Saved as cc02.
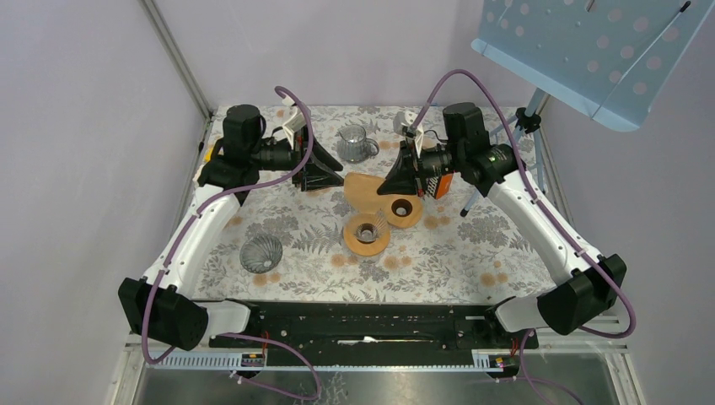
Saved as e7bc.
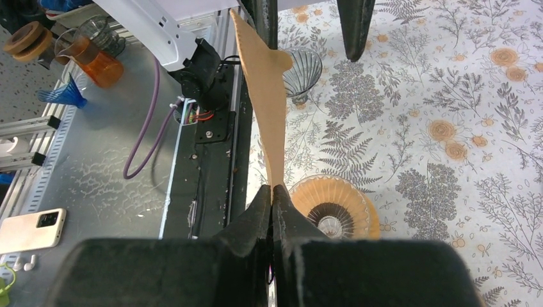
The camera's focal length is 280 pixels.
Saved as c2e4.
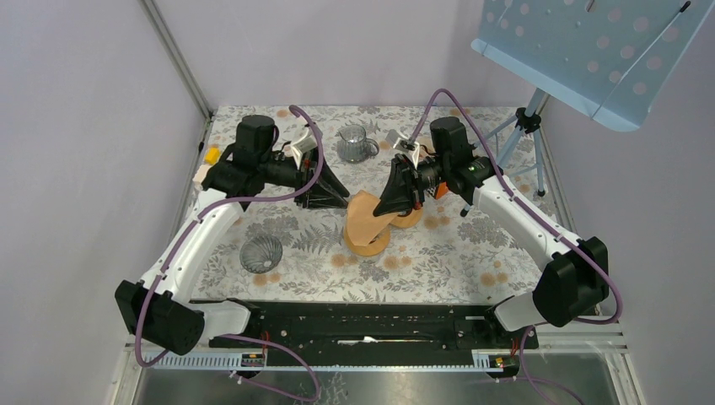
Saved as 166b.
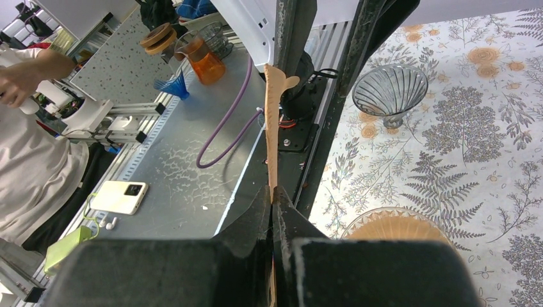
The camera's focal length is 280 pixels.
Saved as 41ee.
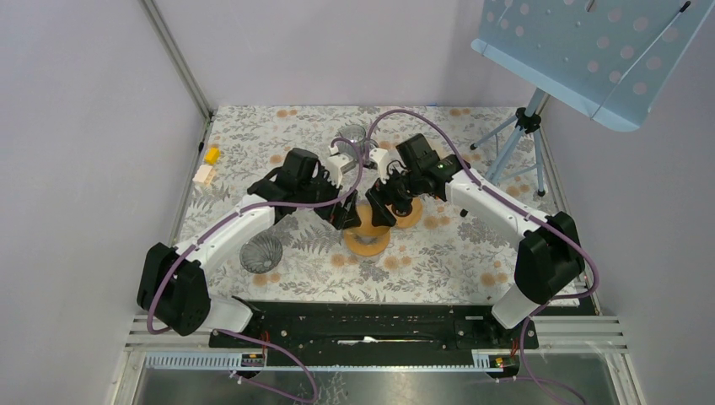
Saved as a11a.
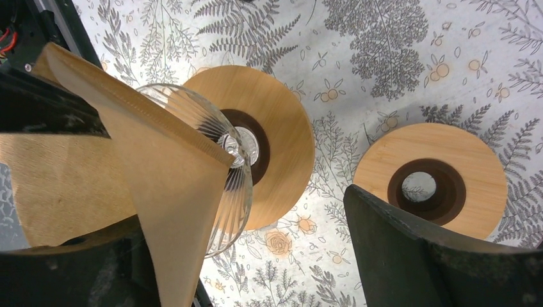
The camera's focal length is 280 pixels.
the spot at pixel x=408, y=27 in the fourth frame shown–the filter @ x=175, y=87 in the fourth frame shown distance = 0.614 metres
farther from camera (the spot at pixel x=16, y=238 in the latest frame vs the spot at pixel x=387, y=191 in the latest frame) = the spot at pixel x=16, y=238 in the latest frame
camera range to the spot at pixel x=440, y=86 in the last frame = 0.242 metres
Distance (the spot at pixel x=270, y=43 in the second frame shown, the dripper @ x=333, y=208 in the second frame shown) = 0.260 metres
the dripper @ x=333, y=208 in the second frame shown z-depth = 0.359 metres
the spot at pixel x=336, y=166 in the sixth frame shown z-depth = 0.276 metres
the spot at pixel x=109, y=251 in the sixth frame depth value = 0.068 metres
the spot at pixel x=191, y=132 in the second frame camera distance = 0.593 metres
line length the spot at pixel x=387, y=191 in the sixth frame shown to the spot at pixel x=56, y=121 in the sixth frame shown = 0.233 metres
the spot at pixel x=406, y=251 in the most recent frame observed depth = 0.079 metres
